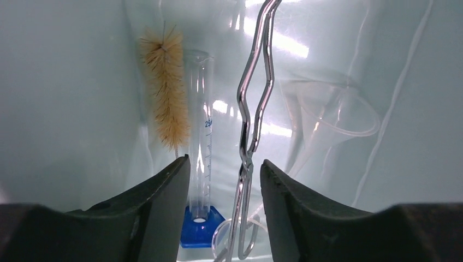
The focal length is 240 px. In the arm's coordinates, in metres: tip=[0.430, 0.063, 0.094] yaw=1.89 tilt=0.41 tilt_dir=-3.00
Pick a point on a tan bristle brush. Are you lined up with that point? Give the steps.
Tan bristle brush: at (161, 50)
Where the gripper would land: (219, 119)
Offset right in the picture ≈ -0.036 m
Offset up in the picture ≈ 0.063 m
Picture right, in the arm's axes = (cos(yaw), sin(yaw)) = (cos(1.89), sin(1.89)) = (-0.314, 0.949)
Picture up, in the arm's axes = (-sin(yaw), cos(yaw)) = (-0.949, -0.314)
Move = offset right × picture right + offset up × picture up = -0.036 × (-0.314, 0.949) + 0.063 × (-0.949, -0.314) = (-0.048, -0.054) m
New position = tip + move = (0.430, 0.063) + (-0.048, -0.054) = (0.382, 0.009) m
Length of the move = √((-0.048)² + (-0.054)²) = 0.072 m
Lined up (within 0.02 m)? 0.072 ≥ 0.02, so no
